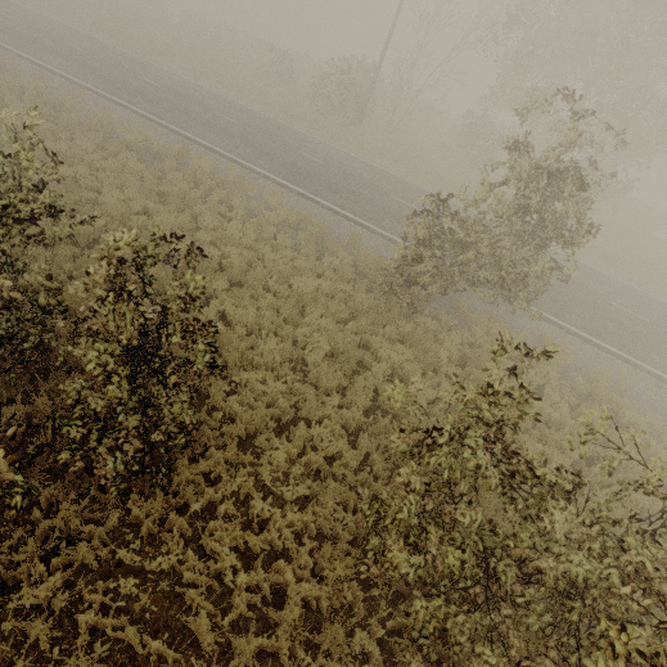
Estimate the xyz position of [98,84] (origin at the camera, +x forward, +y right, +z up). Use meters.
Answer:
(18.42, -11.07, 11.73)

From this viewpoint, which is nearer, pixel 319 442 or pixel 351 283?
pixel 319 442

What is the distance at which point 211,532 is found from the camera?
6367mm

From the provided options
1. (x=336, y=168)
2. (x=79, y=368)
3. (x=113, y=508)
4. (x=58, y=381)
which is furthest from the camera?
(x=336, y=168)

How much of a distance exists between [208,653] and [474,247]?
10.1 m

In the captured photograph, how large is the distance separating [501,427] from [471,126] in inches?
1030

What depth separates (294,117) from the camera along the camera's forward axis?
2481 cm

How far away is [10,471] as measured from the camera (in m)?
3.75

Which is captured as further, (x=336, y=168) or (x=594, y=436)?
(x=336, y=168)

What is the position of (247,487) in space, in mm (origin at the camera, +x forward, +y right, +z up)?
(6975, -1479, -2606)

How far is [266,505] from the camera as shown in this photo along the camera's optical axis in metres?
6.46

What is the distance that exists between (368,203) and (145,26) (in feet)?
89.7

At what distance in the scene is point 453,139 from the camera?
32.4 meters

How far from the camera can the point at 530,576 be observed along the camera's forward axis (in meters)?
5.06

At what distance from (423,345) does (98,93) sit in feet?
60.7

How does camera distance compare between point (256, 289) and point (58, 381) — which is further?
point (256, 289)

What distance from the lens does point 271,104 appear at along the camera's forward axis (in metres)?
24.8

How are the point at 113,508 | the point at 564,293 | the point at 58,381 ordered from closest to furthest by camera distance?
the point at 113,508
the point at 58,381
the point at 564,293

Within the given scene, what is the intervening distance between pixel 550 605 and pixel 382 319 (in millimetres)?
7145

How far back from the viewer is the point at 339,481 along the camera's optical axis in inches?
300

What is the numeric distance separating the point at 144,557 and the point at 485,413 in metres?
5.13

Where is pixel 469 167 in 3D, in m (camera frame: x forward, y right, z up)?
(27.44, 8.92, 11.00)

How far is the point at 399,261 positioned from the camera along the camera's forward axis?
11048 millimetres
